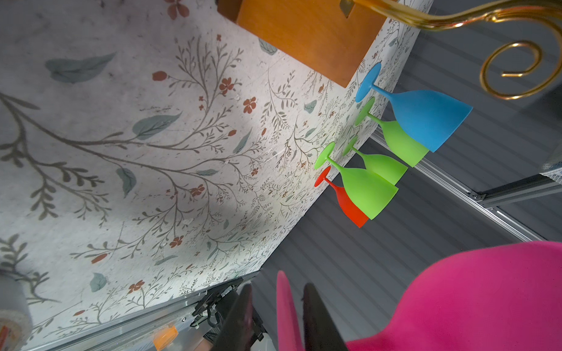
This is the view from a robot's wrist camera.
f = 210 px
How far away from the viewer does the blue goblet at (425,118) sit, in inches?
Close to 13.6 in.
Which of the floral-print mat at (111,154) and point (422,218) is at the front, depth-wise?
The floral-print mat at (111,154) is closer to the camera.
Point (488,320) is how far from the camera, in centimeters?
9.0 cm.
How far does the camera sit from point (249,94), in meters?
0.182 m from the camera.
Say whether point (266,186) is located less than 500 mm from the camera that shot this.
yes
